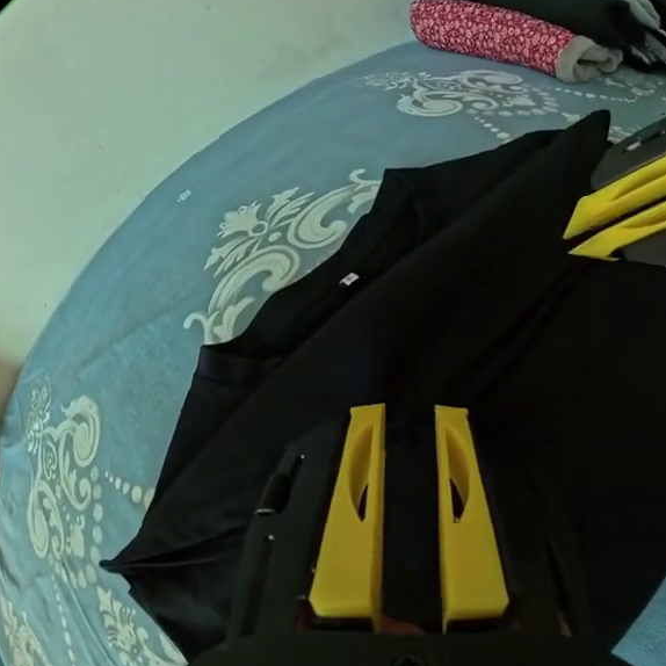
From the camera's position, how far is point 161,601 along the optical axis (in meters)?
0.175

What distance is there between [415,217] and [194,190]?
1.158 ft

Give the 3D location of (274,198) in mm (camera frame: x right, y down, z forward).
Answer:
(-71, -154, 374)

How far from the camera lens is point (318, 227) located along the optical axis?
321 mm

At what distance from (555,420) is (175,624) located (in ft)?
1.007

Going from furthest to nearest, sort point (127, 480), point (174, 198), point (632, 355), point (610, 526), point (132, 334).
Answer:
point (174, 198), point (132, 334), point (127, 480), point (632, 355), point (610, 526)

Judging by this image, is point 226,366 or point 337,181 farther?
point 337,181

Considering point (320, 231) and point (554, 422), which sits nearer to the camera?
point (554, 422)

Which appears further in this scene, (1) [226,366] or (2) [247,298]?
(2) [247,298]

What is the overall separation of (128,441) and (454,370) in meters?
0.300

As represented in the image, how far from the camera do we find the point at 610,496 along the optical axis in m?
0.130

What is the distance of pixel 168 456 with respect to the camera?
231 millimetres

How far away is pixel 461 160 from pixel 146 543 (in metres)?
0.432

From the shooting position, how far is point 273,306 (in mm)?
264

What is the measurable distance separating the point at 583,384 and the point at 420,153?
300 millimetres

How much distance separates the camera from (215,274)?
1.109ft

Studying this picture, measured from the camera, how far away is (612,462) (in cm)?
14.0

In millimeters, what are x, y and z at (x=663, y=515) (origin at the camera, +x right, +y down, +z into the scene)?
(194, 97, 104)

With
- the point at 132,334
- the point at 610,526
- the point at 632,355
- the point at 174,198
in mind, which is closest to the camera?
the point at 610,526

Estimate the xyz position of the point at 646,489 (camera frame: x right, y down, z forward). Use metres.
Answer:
(0.191, 0.085, 0.121)

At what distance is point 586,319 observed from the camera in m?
0.191

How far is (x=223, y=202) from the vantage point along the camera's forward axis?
411 millimetres

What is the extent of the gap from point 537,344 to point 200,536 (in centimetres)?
27.6
